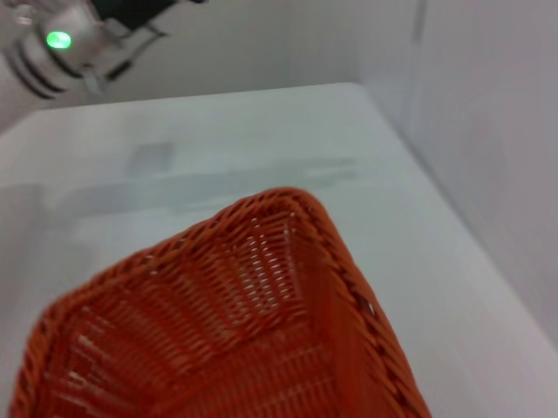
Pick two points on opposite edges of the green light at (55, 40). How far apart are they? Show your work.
Real size: about 2.0 cm
Edges: (46, 40), (71, 40)
Size in the image = 71 - 46 = 25 px
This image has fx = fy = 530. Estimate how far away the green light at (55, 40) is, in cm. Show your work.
Depth = focal length * real size / size in the image = 530 * 2.0 / 25 = 42.4 cm
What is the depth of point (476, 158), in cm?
50.2
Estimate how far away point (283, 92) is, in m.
0.818
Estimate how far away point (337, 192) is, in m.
0.595
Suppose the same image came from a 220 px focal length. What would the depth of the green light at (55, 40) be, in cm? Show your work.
Depth = focal length * real size / size in the image = 220 * 2.0 / 25 = 17.6 cm
